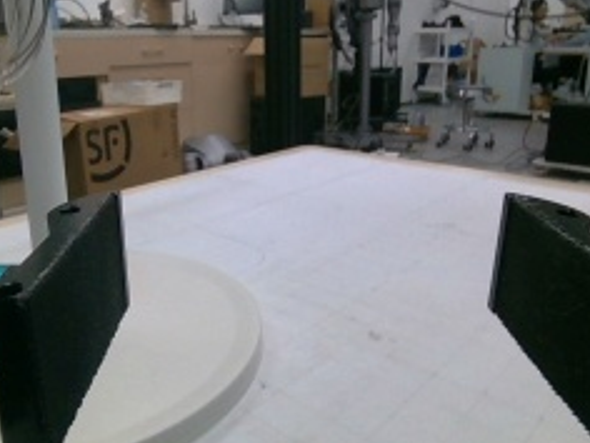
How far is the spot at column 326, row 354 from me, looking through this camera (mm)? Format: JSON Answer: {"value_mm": 281}
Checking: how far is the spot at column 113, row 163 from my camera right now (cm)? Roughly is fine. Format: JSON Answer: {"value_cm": 197}
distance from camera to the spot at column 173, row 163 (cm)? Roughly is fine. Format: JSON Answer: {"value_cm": 228}
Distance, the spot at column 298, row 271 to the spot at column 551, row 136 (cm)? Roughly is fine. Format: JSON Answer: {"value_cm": 348}
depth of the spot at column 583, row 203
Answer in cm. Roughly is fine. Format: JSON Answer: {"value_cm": 56}
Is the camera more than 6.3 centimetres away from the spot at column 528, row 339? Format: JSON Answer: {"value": true}
